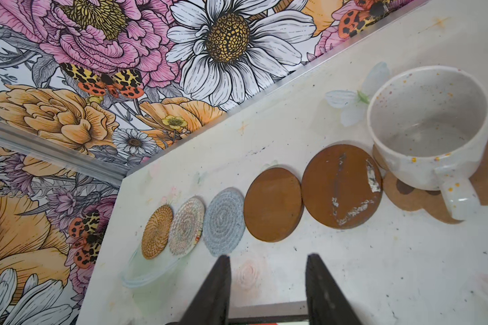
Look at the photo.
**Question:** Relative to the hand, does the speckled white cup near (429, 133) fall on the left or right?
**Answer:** Right

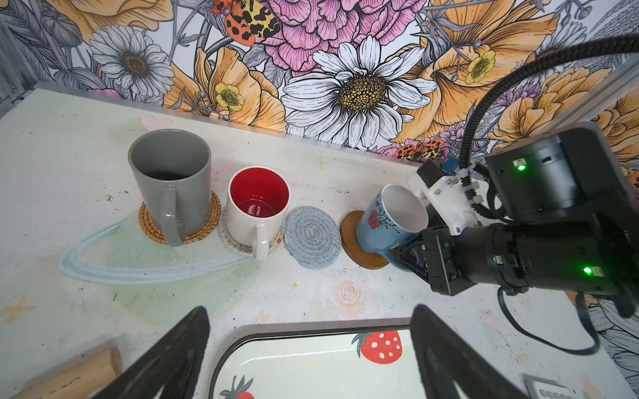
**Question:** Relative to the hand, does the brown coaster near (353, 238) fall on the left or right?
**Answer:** Right

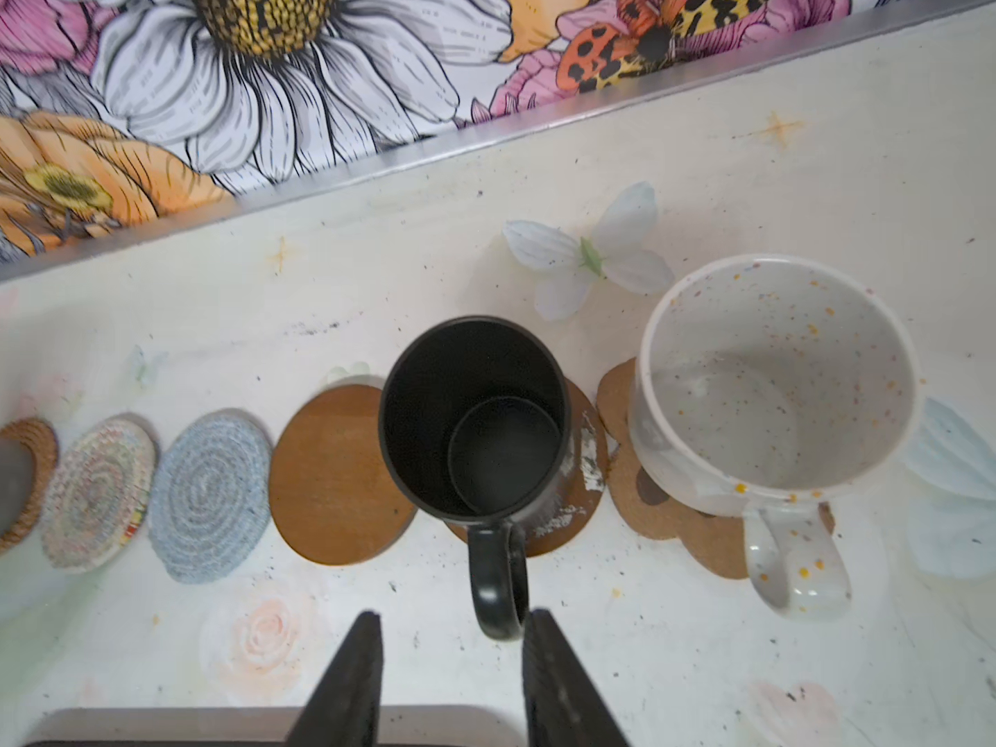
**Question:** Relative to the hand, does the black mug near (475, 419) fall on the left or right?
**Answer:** Right

